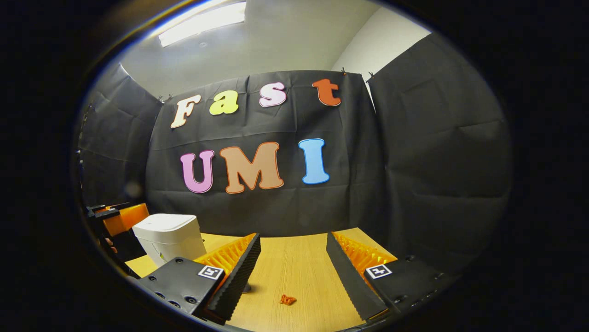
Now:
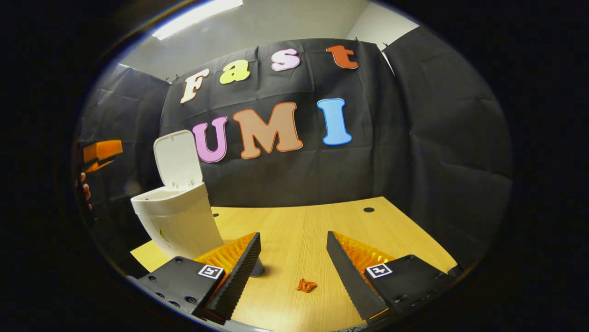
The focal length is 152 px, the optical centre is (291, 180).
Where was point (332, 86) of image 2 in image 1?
[313, 125]
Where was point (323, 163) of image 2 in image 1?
[302, 200]
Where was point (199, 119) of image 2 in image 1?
[187, 149]
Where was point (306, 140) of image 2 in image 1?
[287, 179]
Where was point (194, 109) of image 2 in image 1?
[183, 137]
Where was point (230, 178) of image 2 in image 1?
[215, 210]
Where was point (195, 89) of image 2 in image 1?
[185, 116]
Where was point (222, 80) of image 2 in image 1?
[211, 110]
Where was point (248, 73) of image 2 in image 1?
[237, 106]
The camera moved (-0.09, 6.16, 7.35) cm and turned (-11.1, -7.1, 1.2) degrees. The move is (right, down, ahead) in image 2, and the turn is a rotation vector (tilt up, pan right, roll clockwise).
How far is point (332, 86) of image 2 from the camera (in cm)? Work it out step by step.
Same point in image 1: (313, 125)
Lens distortion: too large to triangulate
Depth by eye: about 68.1 cm
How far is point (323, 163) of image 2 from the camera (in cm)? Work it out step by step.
Same point in image 1: (302, 200)
Lens distortion: small
Without the rotation = (302, 200) rotated by (11.1, 7.1, -1.2) degrees = (321, 170)
Disparity in y = 170 - 163 = 7 px, too small to triangulate
Depth by eye: about 79.0 cm
